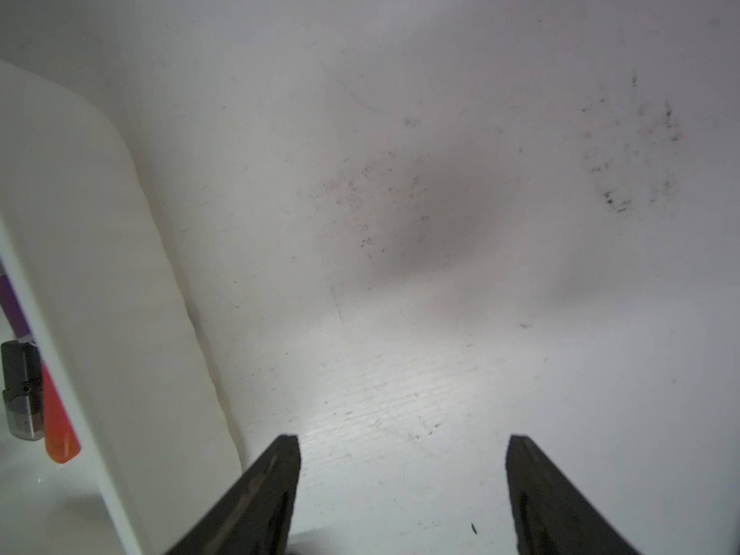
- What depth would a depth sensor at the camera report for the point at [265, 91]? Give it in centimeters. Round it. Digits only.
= 14
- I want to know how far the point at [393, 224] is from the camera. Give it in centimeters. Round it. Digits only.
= 14
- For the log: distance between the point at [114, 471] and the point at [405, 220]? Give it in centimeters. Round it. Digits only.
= 13
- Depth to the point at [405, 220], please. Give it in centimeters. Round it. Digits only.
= 14
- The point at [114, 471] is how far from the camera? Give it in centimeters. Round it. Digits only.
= 11
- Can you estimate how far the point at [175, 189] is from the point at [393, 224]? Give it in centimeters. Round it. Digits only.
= 10
